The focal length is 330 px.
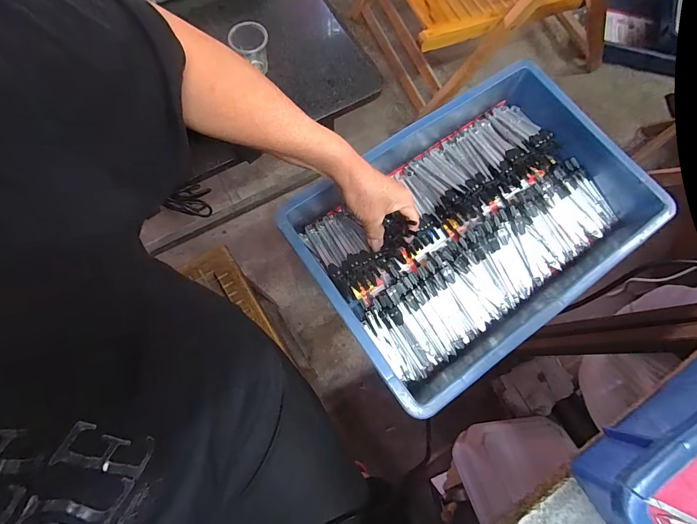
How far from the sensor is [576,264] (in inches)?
17.24

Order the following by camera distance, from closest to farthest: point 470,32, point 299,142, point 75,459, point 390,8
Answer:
point 75,459 < point 299,142 < point 470,32 < point 390,8

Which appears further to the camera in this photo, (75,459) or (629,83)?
(629,83)

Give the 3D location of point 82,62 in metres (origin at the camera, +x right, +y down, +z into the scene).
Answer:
(-0.135, -0.101, 0.168)

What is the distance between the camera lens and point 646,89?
106.9cm

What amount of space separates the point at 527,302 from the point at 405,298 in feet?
0.54

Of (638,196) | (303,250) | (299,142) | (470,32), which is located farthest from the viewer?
(470,32)

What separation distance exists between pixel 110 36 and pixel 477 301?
16.69 inches

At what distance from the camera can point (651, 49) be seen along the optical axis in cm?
103.8

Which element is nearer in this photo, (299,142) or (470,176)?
(299,142)

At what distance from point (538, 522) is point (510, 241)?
12.10 inches

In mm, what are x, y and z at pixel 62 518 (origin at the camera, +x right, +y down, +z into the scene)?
(-135, 121, 157)

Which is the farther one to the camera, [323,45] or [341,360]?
[341,360]

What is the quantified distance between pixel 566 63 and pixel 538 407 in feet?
3.65

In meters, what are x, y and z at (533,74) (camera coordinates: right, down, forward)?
(0.260, -0.262, 0.465)

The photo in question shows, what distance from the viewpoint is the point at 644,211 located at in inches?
17.45

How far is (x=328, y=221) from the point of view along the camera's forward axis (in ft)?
1.48

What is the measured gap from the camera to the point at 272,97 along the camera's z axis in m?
0.29

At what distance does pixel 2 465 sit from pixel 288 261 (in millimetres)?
822

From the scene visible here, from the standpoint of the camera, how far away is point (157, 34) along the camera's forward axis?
220 mm

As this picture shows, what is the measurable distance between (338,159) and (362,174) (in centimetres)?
2.9

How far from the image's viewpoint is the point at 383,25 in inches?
43.14

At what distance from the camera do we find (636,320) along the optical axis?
0.48m
